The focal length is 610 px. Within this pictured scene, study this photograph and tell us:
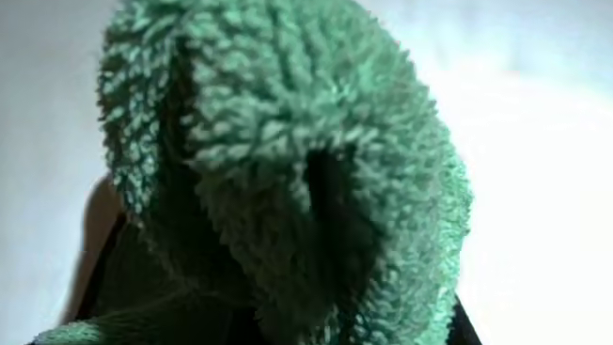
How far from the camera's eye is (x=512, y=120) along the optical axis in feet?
1.313

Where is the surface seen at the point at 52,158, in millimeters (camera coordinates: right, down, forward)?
(-132, -7, 317)

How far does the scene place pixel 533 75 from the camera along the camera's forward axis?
418 millimetres

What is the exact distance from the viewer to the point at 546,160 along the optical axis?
39.5 cm

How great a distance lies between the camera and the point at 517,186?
0.383 metres

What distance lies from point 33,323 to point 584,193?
13.02 inches

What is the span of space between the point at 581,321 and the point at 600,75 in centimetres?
17.4

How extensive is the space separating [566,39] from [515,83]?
0.059 m

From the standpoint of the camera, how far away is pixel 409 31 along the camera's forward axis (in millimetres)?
405

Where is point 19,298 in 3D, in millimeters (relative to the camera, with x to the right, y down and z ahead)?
(-139, 61, 286)

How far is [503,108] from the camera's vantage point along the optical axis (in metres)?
0.402

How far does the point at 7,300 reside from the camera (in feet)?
0.933

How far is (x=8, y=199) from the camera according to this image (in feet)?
0.994

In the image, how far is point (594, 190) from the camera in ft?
1.301

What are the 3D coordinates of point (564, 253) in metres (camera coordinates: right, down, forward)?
(0.156, 0.050, 0.373)
